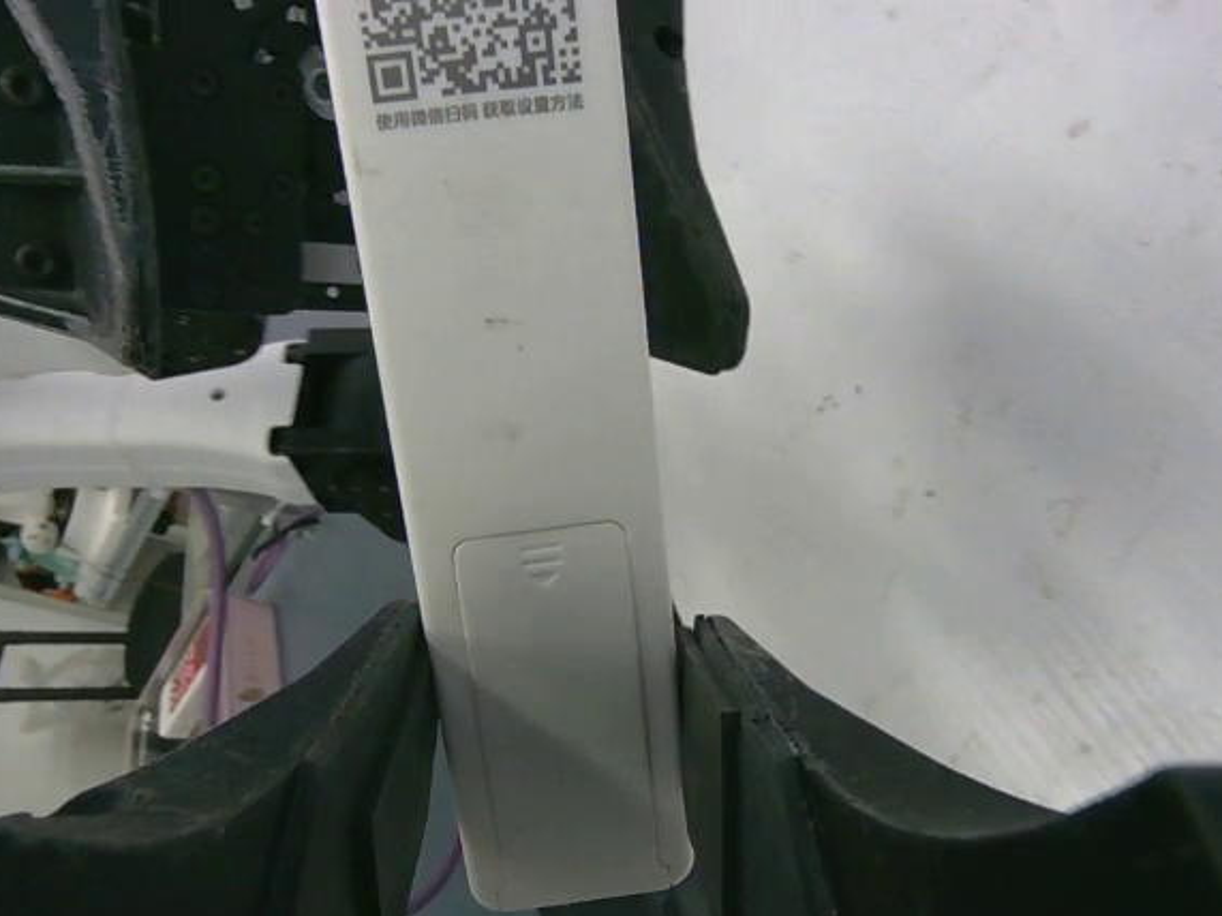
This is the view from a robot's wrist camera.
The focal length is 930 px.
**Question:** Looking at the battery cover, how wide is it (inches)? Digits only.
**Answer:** 0.9

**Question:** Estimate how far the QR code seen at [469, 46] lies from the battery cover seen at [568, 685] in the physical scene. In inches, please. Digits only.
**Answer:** 3.3

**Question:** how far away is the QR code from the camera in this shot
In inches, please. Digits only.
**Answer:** 4.3

